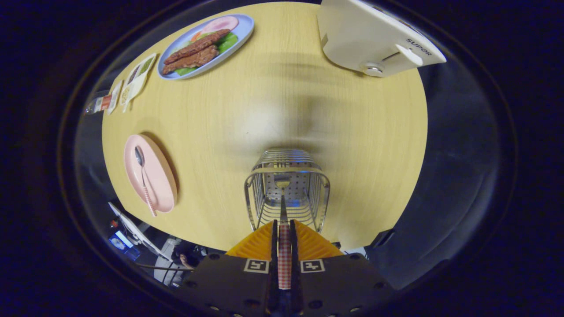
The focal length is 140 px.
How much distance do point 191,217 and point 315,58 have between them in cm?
45.1

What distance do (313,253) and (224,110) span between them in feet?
0.75

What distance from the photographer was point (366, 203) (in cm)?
24.9

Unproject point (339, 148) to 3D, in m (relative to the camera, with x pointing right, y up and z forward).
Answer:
(0.083, 0.022, 0.210)

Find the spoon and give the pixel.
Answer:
(140, 158)

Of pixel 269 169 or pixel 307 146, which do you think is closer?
pixel 269 169

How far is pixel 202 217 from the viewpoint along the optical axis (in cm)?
26.1

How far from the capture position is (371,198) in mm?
246

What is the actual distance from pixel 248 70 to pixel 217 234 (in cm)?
40.6

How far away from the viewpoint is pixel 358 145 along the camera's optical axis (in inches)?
8.20

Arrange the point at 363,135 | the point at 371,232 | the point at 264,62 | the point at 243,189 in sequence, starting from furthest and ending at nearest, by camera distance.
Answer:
the point at 371,232
the point at 243,189
the point at 363,135
the point at 264,62

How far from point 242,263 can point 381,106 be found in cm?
28.7

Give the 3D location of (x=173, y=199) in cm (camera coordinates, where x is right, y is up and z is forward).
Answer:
(-21.7, -8.5, 19.9)

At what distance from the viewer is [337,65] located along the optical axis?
162 mm

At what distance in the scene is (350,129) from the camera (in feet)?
0.65

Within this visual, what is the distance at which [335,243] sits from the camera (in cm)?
29.4

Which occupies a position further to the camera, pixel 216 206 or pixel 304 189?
pixel 216 206

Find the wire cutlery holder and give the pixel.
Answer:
(287,193)

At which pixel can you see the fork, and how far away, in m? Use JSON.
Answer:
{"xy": [284, 220], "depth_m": 0.133}

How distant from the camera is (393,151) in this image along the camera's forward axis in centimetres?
21.2
